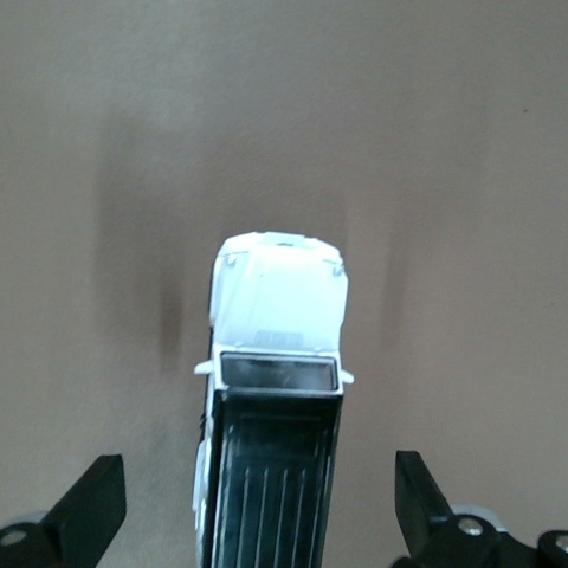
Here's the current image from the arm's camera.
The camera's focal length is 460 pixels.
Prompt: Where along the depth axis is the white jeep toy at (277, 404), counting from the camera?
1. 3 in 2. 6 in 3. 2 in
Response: 2.

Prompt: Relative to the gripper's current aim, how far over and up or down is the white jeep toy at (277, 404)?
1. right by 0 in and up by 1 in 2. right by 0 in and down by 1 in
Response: 1.

